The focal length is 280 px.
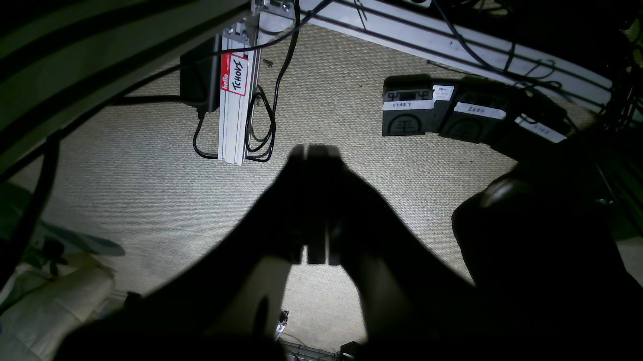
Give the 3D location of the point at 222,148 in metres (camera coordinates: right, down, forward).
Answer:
(-0.240, -0.077, 0.658)

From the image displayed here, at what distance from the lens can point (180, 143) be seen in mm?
718

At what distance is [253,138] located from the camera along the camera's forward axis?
67.2cm

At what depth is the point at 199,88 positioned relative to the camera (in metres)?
0.553

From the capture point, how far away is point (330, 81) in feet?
1.852

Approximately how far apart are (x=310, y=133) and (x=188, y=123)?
12.06 inches

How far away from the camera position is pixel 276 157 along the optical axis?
70.3 cm

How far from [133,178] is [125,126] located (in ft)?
0.607

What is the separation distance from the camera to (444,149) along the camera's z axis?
0.648m

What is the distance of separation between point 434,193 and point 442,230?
151 mm

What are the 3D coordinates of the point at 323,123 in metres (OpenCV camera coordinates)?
(0.002, -0.131, 0.627)

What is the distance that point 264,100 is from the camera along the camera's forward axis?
1.986ft

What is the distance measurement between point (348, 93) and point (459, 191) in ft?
1.305

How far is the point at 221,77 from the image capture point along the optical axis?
0.543 metres

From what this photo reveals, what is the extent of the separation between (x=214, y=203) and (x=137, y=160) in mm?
241

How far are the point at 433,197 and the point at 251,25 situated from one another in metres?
0.584

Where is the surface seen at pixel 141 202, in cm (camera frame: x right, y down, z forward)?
(-58.4, 7.1, 88.7)

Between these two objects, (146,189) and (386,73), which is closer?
(386,73)

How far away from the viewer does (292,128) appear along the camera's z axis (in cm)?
64.4

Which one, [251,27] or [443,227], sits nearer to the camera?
[251,27]

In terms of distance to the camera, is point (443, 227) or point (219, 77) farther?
point (443, 227)
